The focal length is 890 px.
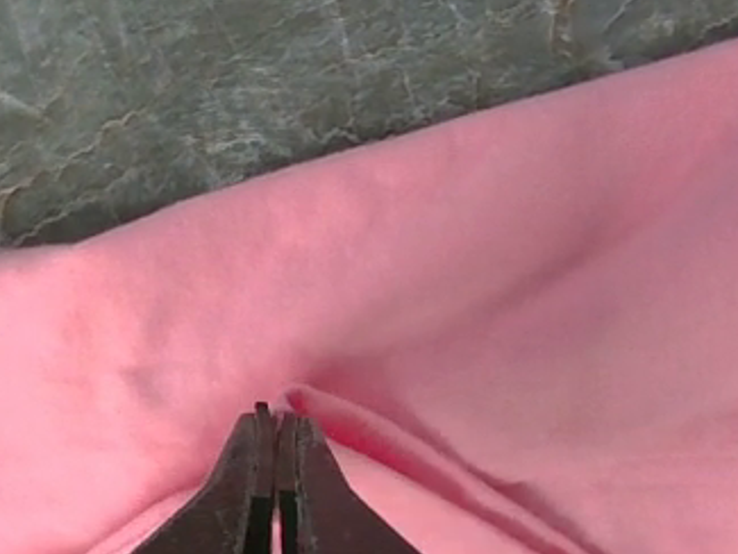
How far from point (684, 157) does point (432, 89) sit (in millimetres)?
45

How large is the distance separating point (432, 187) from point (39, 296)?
0.07 m

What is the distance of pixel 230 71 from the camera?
17.1 cm

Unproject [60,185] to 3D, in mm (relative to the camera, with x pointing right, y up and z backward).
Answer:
(-65, 19, -183)

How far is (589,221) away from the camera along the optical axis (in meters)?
0.15

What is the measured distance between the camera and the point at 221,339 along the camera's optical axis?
161 mm

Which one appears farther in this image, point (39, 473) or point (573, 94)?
point (39, 473)

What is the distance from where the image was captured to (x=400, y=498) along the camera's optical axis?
0.17 m

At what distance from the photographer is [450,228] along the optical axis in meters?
0.16

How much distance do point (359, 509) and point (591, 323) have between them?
2.76 inches

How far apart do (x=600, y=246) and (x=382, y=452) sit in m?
0.05

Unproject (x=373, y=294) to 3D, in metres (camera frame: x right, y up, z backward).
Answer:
(0.001, -0.003, -0.159)

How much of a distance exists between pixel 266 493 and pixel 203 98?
0.09 meters

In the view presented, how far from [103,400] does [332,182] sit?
60 millimetres

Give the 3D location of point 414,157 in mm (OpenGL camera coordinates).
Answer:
(8, 21, -157)

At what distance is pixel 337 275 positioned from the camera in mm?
159

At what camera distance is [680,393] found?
154 mm

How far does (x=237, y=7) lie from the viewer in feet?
0.55

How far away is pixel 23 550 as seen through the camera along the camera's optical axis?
0.606 feet
